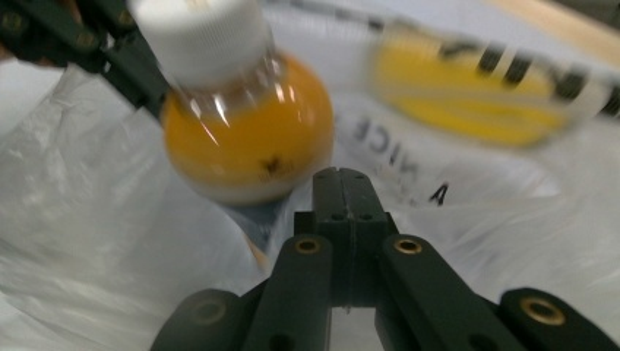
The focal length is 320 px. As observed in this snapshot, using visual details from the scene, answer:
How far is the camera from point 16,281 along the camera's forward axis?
0.22m

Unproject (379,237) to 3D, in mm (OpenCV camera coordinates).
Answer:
(17, 15, 78)

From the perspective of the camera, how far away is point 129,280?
214 millimetres

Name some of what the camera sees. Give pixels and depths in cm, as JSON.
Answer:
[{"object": "white cap", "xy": [201, 37], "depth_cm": 8.2}, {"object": "bottle", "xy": [244, 138], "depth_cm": 9.8}]

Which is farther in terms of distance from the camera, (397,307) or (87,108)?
(87,108)

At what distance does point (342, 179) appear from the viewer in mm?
105

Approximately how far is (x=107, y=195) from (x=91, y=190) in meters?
0.02

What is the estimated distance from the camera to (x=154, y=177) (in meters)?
0.26

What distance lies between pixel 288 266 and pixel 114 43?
133 mm

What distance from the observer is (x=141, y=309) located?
0.660 ft

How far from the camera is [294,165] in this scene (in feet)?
0.33

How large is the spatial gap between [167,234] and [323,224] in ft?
0.62

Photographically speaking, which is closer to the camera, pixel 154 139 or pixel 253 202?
pixel 253 202

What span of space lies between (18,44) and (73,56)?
1.9 centimetres

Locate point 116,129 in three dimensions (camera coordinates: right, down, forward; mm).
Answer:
(-184, -43, 300)

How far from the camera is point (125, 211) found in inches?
9.69

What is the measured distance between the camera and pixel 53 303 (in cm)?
21.0

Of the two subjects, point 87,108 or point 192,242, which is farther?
point 87,108
